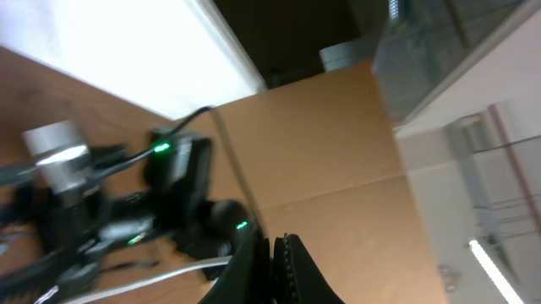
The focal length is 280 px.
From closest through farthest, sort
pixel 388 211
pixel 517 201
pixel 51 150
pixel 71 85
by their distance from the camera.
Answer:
1. pixel 51 150
2. pixel 71 85
3. pixel 388 211
4. pixel 517 201

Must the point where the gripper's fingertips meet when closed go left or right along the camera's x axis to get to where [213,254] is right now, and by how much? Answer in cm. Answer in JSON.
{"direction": "left", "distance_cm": 5.8}

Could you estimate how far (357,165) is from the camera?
0.908 metres

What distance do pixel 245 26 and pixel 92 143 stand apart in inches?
23.02

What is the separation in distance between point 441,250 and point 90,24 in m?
3.645

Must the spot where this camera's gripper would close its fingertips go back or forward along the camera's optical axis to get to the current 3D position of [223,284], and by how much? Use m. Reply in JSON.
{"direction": "back", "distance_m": 0.034}

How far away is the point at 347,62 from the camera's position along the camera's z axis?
0.979 m

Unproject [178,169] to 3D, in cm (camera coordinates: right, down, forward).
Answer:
(-9.7, 1.8, 28.5)

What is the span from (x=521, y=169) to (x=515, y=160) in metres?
0.098

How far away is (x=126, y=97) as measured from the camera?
32.30 inches

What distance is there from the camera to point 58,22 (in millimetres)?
496

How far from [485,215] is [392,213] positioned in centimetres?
268.4

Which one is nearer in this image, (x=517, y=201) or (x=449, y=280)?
(x=517, y=201)

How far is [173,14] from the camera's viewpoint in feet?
1.789

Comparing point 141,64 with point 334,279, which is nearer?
point 141,64

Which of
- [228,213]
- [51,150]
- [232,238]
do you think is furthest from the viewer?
[228,213]

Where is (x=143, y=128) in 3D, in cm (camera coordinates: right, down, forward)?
(-41.6, -7.6, 88.2)

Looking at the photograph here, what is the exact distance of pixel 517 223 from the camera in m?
2.570

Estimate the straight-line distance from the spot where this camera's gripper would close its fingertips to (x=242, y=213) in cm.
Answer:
24.2

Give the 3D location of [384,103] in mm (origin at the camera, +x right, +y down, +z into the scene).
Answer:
(369, -162, 904)

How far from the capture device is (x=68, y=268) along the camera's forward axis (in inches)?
7.56

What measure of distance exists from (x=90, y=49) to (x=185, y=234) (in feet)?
1.726

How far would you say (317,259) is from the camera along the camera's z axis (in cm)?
90.2

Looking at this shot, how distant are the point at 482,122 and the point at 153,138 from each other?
3.285 metres

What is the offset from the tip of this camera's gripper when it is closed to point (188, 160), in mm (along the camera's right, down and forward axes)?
(-86, -25, 192)

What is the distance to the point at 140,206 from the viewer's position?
0.275m
